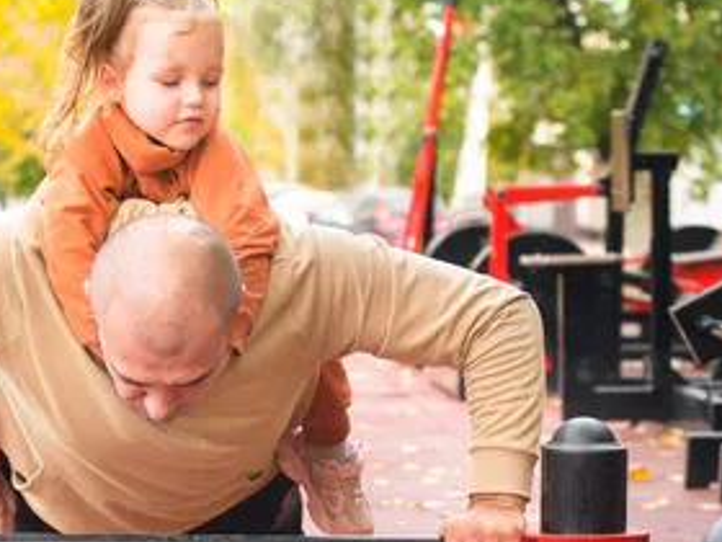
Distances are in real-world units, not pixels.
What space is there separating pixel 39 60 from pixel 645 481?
19837mm

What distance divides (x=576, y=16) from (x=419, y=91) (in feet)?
15.8

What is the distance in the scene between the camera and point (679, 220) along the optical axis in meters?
33.0

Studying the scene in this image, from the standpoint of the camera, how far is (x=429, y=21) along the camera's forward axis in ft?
72.5

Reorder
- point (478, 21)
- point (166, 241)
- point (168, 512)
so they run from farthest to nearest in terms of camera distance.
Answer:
point (478, 21), point (168, 512), point (166, 241)

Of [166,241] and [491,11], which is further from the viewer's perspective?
[491,11]

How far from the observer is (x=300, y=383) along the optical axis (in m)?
4.59

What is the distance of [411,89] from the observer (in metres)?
25.0

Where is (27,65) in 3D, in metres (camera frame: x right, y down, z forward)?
(-4.88, -2.99, 36.93)

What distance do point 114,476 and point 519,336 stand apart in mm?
790

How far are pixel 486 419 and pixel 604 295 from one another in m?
7.39

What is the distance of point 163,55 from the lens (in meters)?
4.61

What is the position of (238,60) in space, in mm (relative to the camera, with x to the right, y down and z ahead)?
(-1291, -2217, 26574)

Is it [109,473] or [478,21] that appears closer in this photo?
[109,473]

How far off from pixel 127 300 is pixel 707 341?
4268mm

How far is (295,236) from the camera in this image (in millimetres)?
4592

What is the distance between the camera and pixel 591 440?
14.2 feet

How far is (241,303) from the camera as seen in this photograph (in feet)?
14.1

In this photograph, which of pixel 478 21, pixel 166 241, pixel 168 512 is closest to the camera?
pixel 166 241

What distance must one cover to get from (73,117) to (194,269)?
1114 mm

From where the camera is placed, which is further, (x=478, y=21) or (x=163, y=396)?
(x=478, y=21)

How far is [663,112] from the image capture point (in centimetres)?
2178

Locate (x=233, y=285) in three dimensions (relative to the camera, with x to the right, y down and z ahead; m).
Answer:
(-0.20, 0.02, 4.01)
